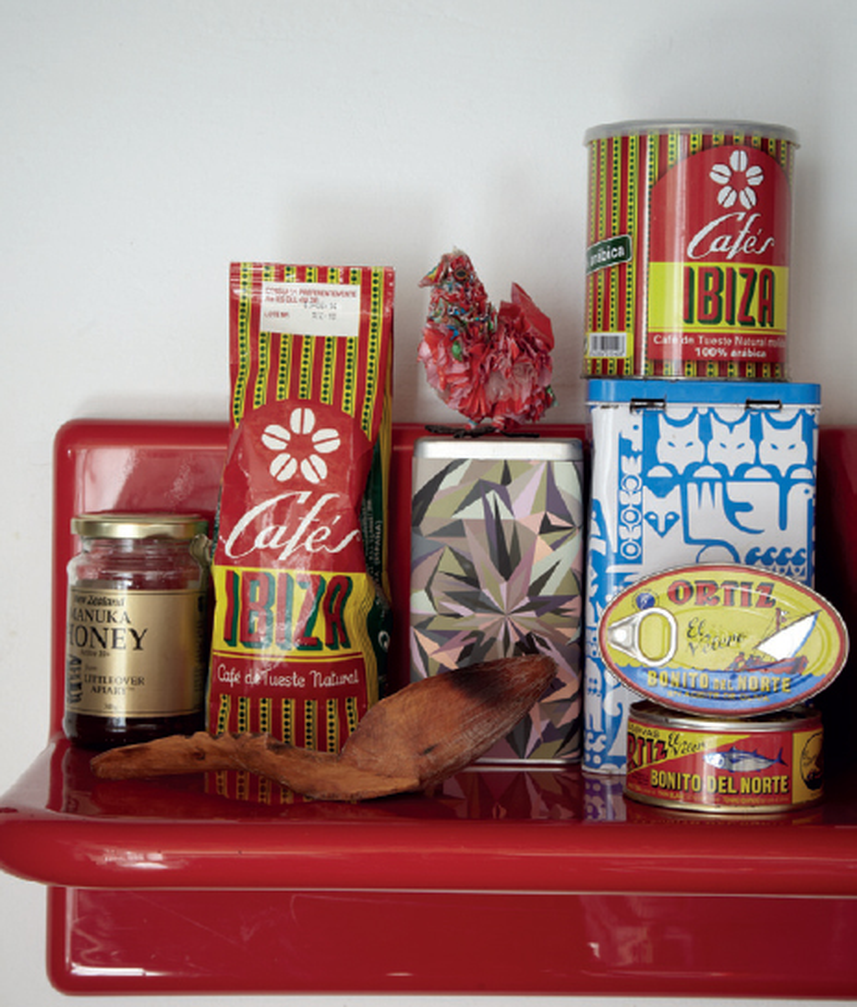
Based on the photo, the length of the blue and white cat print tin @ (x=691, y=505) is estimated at 18.7 cm.
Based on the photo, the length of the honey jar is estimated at 10.4 cm.
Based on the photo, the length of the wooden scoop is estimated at 19.1 cm.
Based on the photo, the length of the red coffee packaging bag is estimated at 24.5 cm.
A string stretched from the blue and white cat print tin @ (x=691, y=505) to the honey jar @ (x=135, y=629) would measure 25.4 cm.
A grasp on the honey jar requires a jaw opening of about 6.3 cm.
